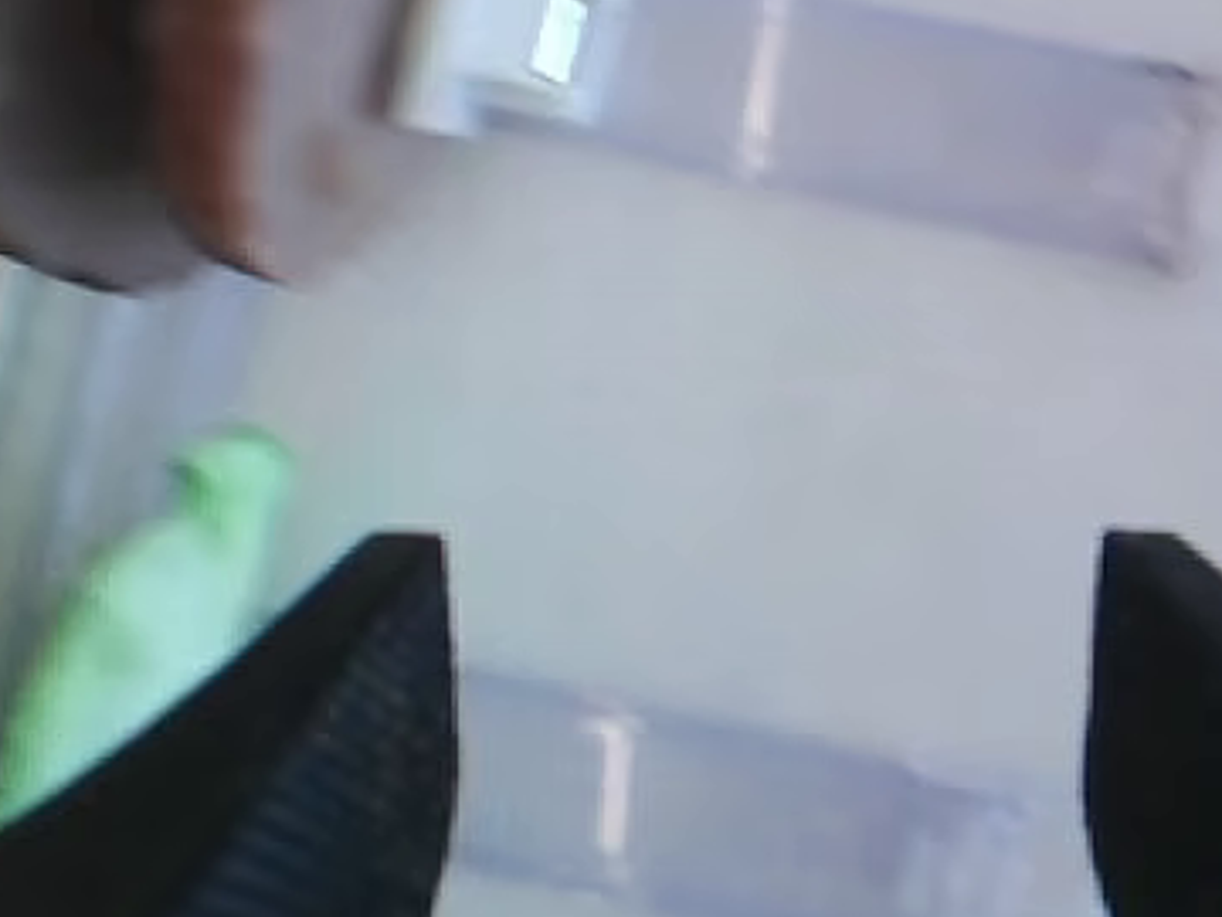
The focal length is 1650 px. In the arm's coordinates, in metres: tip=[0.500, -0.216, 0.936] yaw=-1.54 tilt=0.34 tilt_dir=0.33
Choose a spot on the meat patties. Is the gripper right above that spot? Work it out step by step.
Meat patties: pixel (157, 15)
Going straight down, the gripper lands at: (857, 400)
Gap right in the picture ≈ -0.076 m
Gap up in the picture ≈ 0.053 m
Picture right, in the arm's axes = (cos(yaw), sin(yaw)) = (cos(-1.54), sin(-1.54)) = (0.031, -1.000)
Picture up, in the arm's axes = (-sin(yaw), cos(yaw)) = (1.000, 0.031)
Move = gap right × picture right + gap up × picture up = -0.076 × (0.031, -1.000) + 0.053 × (1.000, 0.031) = (0.051, 0.078) m
Goal = tip + move = (0.500, -0.216) + (0.051, 0.078) = (0.551, -0.138) m
Distance to move = √(0.051² + 0.078²) = 0.093 m
Lined up (within 0.02 m)? 0.093 ≥ 0.02, so no
